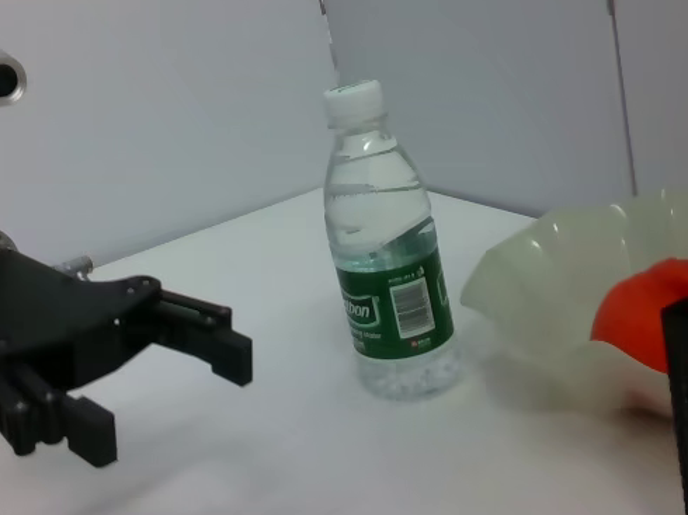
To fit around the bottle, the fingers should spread 6 cm.
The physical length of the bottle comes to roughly 18 cm.
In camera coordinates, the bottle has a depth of 45 cm.
